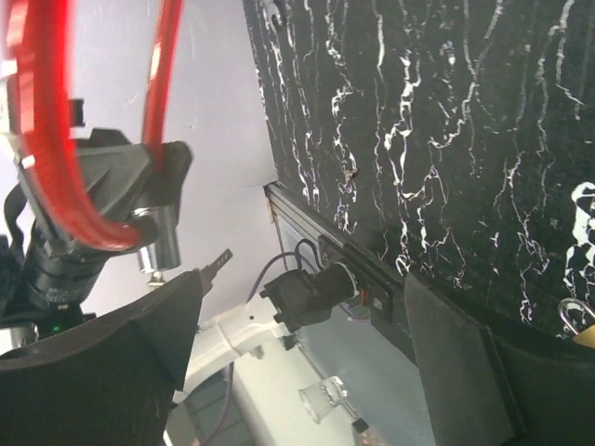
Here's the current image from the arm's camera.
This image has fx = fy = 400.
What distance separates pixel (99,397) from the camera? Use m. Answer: 0.076 m
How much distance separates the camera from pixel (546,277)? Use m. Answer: 0.330 m
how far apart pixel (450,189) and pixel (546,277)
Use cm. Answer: 11.7 cm
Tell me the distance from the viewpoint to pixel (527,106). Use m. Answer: 0.289 m
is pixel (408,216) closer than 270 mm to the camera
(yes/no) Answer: no
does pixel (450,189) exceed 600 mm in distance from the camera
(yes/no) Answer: no
